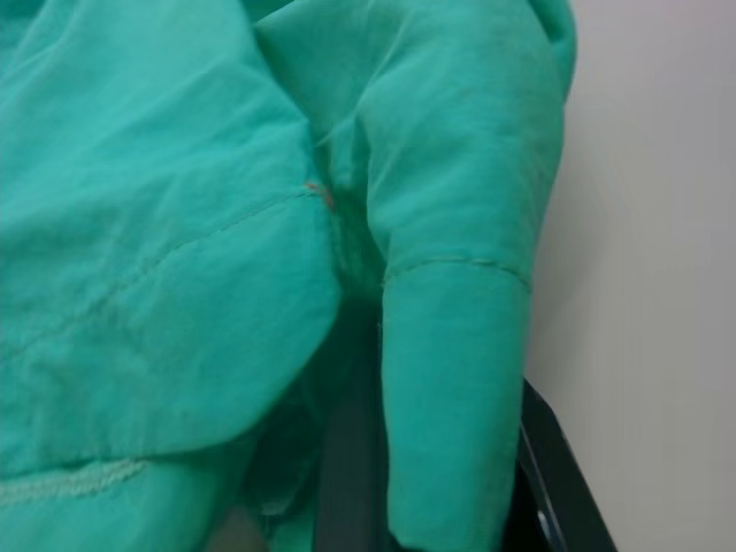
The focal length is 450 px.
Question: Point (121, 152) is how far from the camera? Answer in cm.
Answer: 11.2 centimetres

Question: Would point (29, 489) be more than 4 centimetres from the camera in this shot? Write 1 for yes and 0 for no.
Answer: 1

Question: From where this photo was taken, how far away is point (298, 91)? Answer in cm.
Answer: 11.1 centimetres

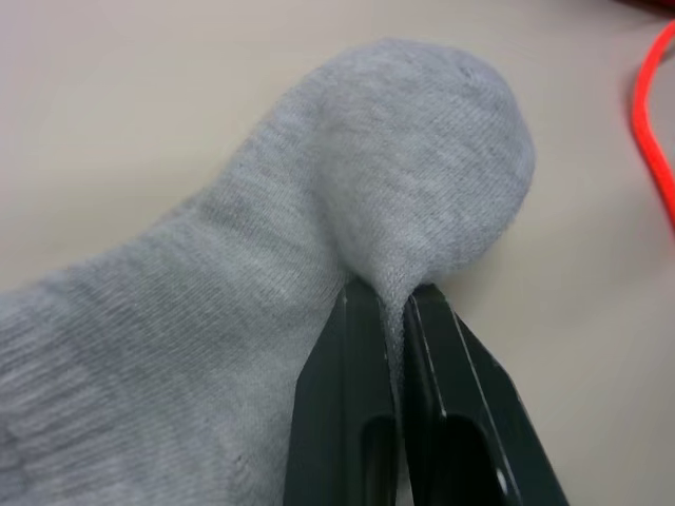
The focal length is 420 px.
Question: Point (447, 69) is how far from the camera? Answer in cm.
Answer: 9.4 centimetres

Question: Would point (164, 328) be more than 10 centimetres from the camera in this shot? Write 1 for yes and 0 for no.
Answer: 0

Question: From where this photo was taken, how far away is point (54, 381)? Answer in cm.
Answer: 6.7 centimetres

